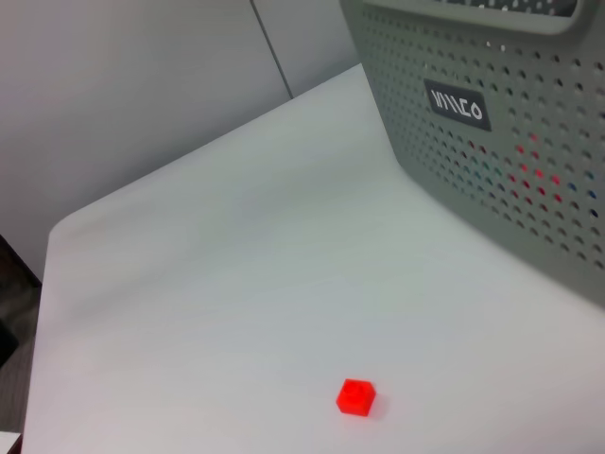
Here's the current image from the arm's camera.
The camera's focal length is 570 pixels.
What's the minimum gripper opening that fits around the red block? 2.0 centimeters.
